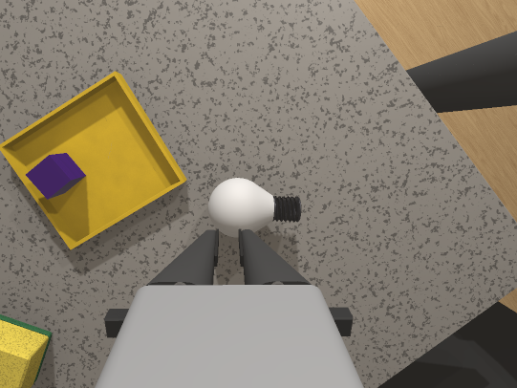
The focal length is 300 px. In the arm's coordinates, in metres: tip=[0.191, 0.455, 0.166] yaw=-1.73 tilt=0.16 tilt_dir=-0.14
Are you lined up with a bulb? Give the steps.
Bulb: at (248, 207)
Spot straight below the gripper: (228, 199)
Error right in the picture ~ 0.017 m
Error up in the picture ~ -0.007 m
Picture right, in the arm's axes = (cos(yaw), sin(yaw)) = (cos(-1.73), sin(-1.73)) = (-0.159, -0.987)
Picture up, in the arm's axes = (-sin(yaw), cos(yaw)) = (0.987, -0.159)
Move = error right * picture right + error up * picture up = 0.017 * (-0.159, -0.987) + (-0.007) * (0.987, -0.159) = (-0.010, -0.016) m
Target = tip + move = (0.191, 0.455) + (-0.010, -0.016) = (0.181, 0.439) m
Length of the move = sqrt((-0.010)**2 + (-0.016)**2) = 0.019 m
Lined up (within 0.02 m)? 0.019 < 0.02, so yes
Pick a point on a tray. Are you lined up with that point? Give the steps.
Tray: at (103, 155)
Spot straight below the gripper: (228, 199)
Error right in the picture ~ -0.131 m
Error up in the picture ~ 0.036 m
Picture right, in the arm's axes = (cos(yaw), sin(yaw)) = (cos(-1.73), sin(-1.73)) = (-0.159, -0.987)
Picture up, in the arm's axes = (-sin(yaw), cos(yaw)) = (0.987, -0.159)
Move = error right * picture right + error up * picture up = -0.131 * (-0.159, -0.987) + 0.036 * (0.987, -0.159) = (0.056, 0.124) m
Target = tip + move = (0.191, 0.455) + (0.056, 0.124) = (0.247, 0.579) m
Length of the move = sqrt(0.056**2 + 0.124**2) = 0.136 m
Lined up (within 0.02 m)? 0.136 >= 0.02, so no
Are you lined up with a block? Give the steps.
Block: at (55, 175)
Spot straight below the gripper: (228, 199)
Error right in the picture ~ -0.165 m
Error up in the picture ~ 0.019 m
Picture right, in the arm's axes = (cos(yaw), sin(yaw)) = (cos(-1.73), sin(-1.73)) = (-0.159, -0.987)
Picture up, in the arm's axes = (-sin(yaw), cos(yaw)) = (0.987, -0.159)
Move = error right * picture right + error up * picture up = -0.165 * (-0.159, -0.987) + 0.019 * (0.987, -0.159) = (0.045, 0.160) m
Target = tip + move = (0.191, 0.455) + (0.045, 0.160) = (0.236, 0.615) m
Length of the move = sqrt(0.045**2 + 0.160**2) = 0.166 m
Lined up (within 0.02 m)? 0.166 >= 0.02, so no
